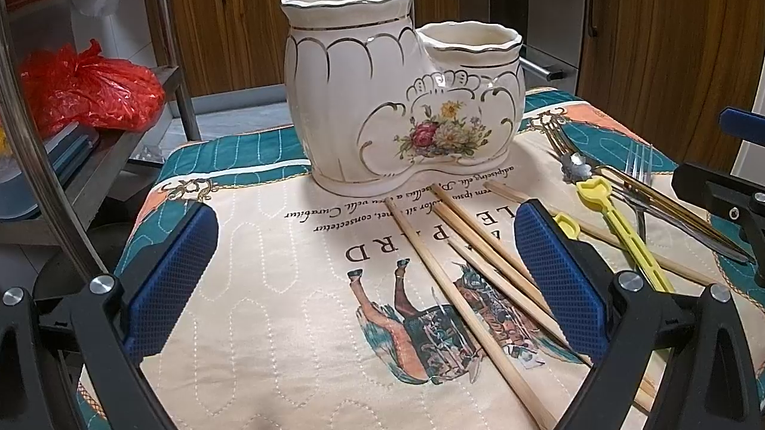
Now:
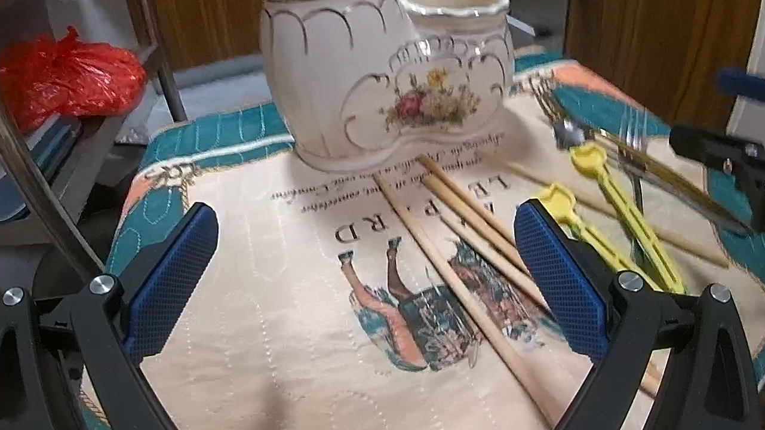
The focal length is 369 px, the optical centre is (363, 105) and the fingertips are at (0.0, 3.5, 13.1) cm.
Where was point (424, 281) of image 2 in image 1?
[430, 300]
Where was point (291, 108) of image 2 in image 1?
[310, 131]
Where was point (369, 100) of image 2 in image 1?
[385, 127]
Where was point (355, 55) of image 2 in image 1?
[373, 84]
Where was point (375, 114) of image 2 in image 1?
[390, 141]
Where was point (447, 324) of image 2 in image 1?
[450, 341]
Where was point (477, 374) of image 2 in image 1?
[477, 389]
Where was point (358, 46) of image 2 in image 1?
[377, 75]
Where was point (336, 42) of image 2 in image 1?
[356, 71]
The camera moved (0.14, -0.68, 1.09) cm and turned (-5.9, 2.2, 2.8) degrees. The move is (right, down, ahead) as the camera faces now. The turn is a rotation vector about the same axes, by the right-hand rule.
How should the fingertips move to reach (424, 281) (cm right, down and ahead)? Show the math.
In image 1: (430, 300)
Lens distortion: too large to triangulate
Estimated depth ≈ 16.1 cm
Right of the camera ≈ 2.9 cm
Down from the camera ≈ 8.5 cm
From the fingertips = (right, down, depth) − fingertips = (2.9, 8.5, 16.1) − (0.0, 3.5, 13.1) = (2.9, 5.0, 3.0) cm
Would closing now pinch that exact spot? no
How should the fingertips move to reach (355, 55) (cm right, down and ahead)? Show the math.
In image 1: (373, 84)
Lens distortion: small
Without the rotation = (373, 84) rotated by (5.9, -2.2, -2.8) degrees = (357, 45)
Parallax in y = 45 − 55 = -10 px
Pixels from centre = 45 − 105 = -60 px
Depth = (focal length × move down − pixels from centre × move ahead) / parallax = (369 × (-0.68) − (-60) × 1.09) / (-10) = (-250.92 − (-65.4)) / (-10) = -185.52 / (-10) = 18.6 cm
Right of the camera = (x − centre x) × depth / focal length = (355 − 363) × 18.6 / 369 = -0.4 cm
Down from the camera = (y − centre y) × depth / focal length = (55 − 105) × 18.6 / 369 = -2.5 cm
From the fingertips = (right, down, depth) − fingertips = (-0.4, -2.5, 18.6) − (0.0, 3.5, 13.1) = (-0.4, -6.0, 5.5) cm
Would closing now pinch that exact spot? no
